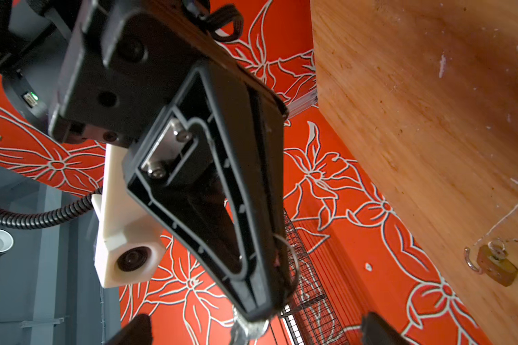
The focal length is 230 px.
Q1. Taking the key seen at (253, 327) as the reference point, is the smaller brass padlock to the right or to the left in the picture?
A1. Right

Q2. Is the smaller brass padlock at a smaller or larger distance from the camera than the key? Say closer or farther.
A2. Farther

